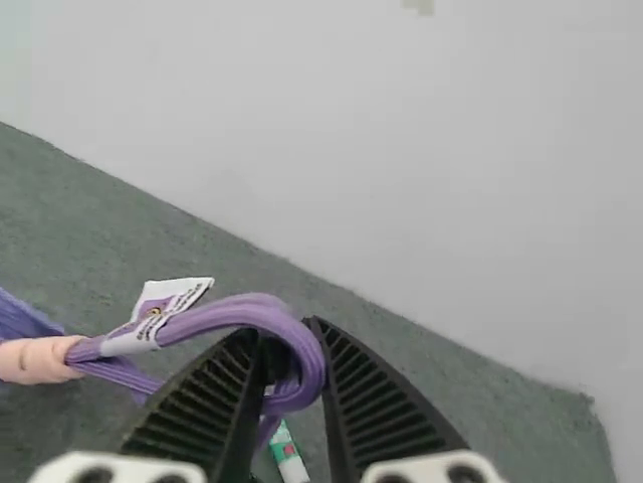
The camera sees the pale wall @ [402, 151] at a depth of 50.5 cm.
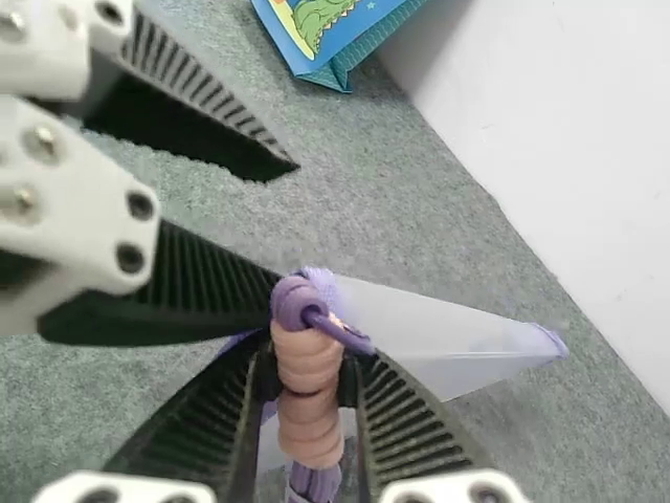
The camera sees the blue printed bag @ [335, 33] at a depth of 50.3 cm.
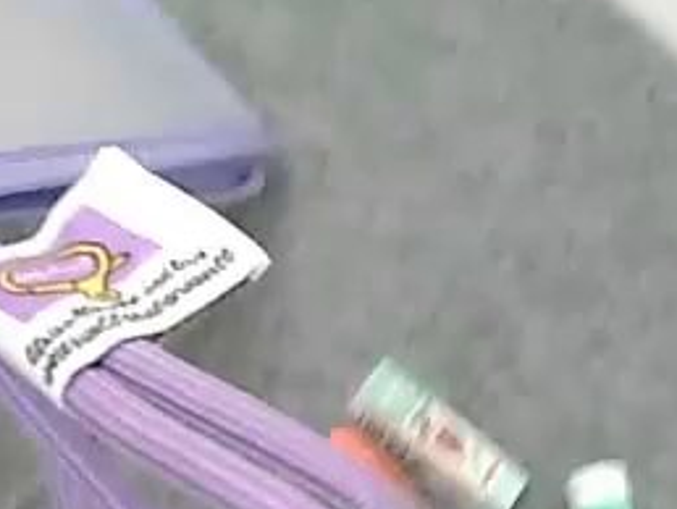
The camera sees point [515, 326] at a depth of 41.1 cm.
